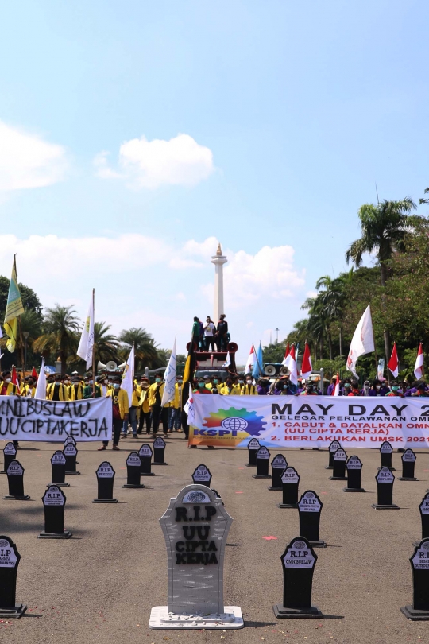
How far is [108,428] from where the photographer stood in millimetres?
18328

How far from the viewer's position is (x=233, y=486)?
43.5ft

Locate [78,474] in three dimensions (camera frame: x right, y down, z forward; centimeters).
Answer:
(-262, 292, 1444)

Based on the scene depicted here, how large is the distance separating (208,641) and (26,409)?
13.7m

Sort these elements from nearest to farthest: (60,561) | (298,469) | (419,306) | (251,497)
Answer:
(60,561) → (251,497) → (298,469) → (419,306)

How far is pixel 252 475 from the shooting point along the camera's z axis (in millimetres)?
14734

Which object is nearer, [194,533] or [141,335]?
[194,533]

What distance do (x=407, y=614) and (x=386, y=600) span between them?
0.43 meters

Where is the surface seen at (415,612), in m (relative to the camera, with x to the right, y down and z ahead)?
(1.63, 2.36, 6.12)

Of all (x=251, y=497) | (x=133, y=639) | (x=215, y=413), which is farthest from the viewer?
(x=215, y=413)

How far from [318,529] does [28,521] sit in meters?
3.87

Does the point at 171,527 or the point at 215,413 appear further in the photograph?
the point at 215,413

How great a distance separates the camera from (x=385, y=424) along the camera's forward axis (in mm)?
18641

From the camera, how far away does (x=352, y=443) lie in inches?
735

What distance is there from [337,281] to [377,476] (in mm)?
62960

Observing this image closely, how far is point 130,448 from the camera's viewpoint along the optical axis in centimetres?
1931

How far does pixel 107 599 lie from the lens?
6.48 meters

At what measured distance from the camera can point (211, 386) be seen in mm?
24422

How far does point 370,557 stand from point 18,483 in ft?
19.2

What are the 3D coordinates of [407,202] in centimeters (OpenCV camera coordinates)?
(1213, -753, 4734)

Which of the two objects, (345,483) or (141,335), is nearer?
(345,483)

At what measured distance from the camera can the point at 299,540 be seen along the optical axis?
6.04 meters

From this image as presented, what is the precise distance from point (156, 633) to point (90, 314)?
1918 centimetres
